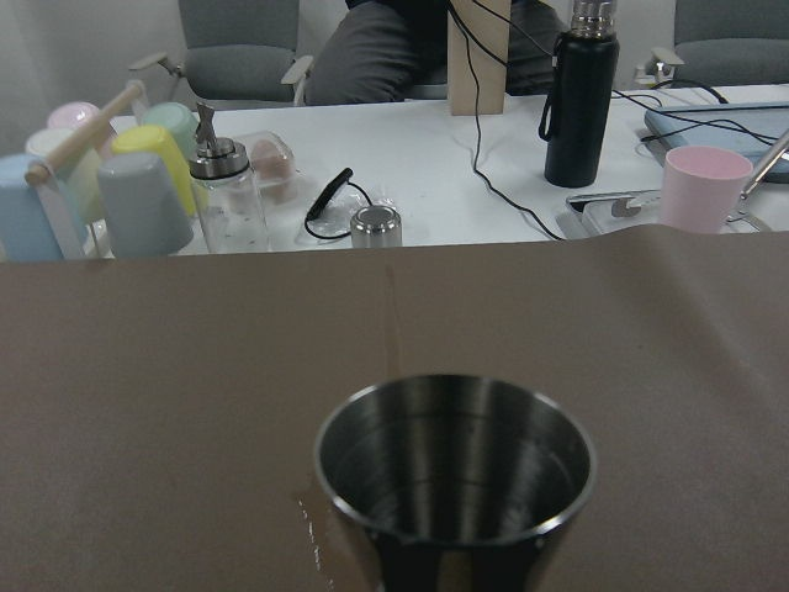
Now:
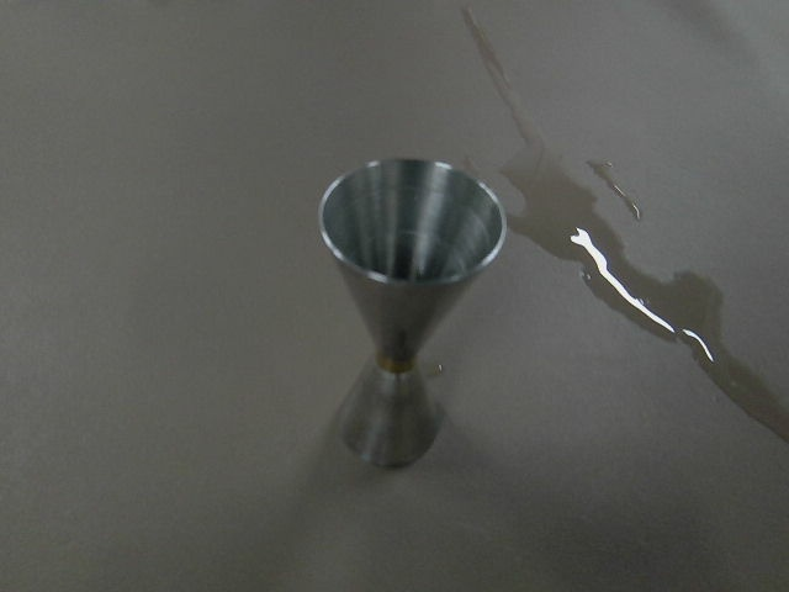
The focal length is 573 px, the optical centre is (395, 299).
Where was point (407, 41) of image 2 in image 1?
[313, 312]
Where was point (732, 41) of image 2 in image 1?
[678, 304]
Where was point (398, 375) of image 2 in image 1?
out of view
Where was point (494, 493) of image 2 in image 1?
out of view
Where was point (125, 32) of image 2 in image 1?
[46, 306]
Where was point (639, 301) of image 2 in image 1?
out of view
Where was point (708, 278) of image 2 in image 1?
out of view
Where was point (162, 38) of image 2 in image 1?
[76, 313]
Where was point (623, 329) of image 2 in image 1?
out of view
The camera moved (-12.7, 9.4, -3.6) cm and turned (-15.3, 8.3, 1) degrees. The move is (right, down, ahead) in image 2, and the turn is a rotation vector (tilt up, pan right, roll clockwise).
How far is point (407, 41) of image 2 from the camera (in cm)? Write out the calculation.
Match in image 1: (313, 312)
Lens distortion: small
Without the rotation = (313, 312) rotated by (15.3, -8.3, -1) degrees = (220, 156)
Shift in x = 220 − 407 = -187 px
Pixels from centre = 220 − 395 = -175 px
Depth = (focal length × move right − pixels from centre × move ahead) ÷ shift = (573 × (-12.7) − (-175) × (-3.6)) ÷ (-187) = (-7277.1 − 630) ÷ (-187) = -7907.1 ÷ (-187) = 42.3 cm
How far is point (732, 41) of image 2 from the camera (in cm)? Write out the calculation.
Match in image 1: (678, 304)
Lens distortion: small
Without the rotation = (678, 304) rotated by (15.3, -8.3, -1) degrees = (587, 147)
Shift in x = 587 − 732 = -145 px
Pixels from centre = 587 − 395 = 192 px
Depth = (focal length × move right − pixels from centre × move ahead) ÷ shift = (573 × (-12.7) − 192 × (-3.6)) ÷ (-145) = (-7277.1 − (-691.2)) ÷ (-145) = -6585.9 ÷ (-145) = 45.4 cm
